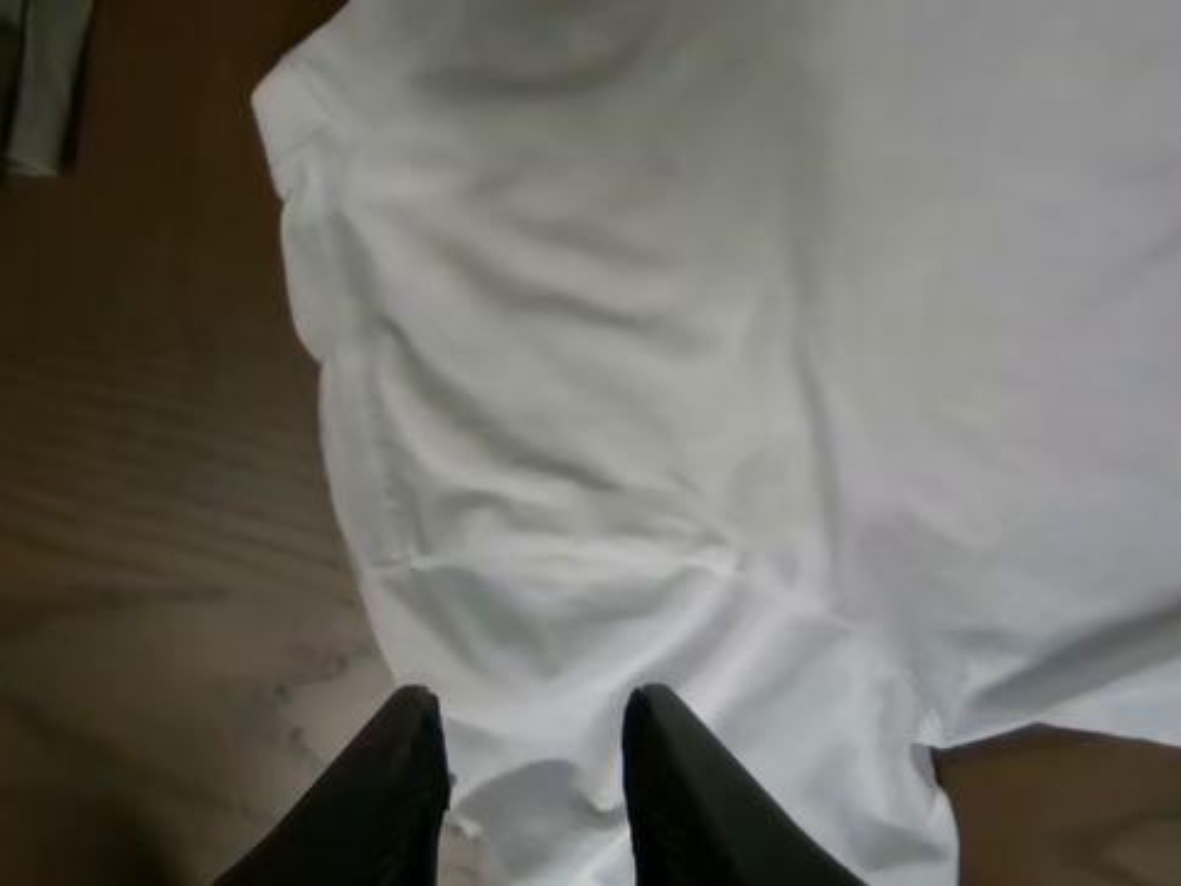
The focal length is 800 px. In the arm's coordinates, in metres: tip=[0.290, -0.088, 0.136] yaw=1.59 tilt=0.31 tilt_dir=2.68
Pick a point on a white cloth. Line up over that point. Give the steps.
White cloth: pixel (805, 291)
Where the gripper would land: (460, 470)
Gap right in the picture ≈ 0.103 m
Gap up in the picture ≈ 0.053 m
Picture right, in the arm's axes = (cos(yaw), sin(yaw)) = (cos(1.59), sin(1.59)) = (-0.019, 1.000)
Picture up, in the arm's axes = (-sin(yaw), cos(yaw)) = (-1.000, -0.019)
Move = gap right · picture right + gap up · picture up = 0.103 · (-0.019, 1.000) + 0.053 · (-1.000, -0.019) = (-0.055, 0.102) m
Goal = tip + move = (0.290, -0.088) + (-0.055, 0.102) = (0.235, 0.014) m
Length of the move = √((-0.055)² + 0.102²) = 0.116 m
Lined up to begin with (within 0.02 m)? 0.116 ≥ 0.02, so no
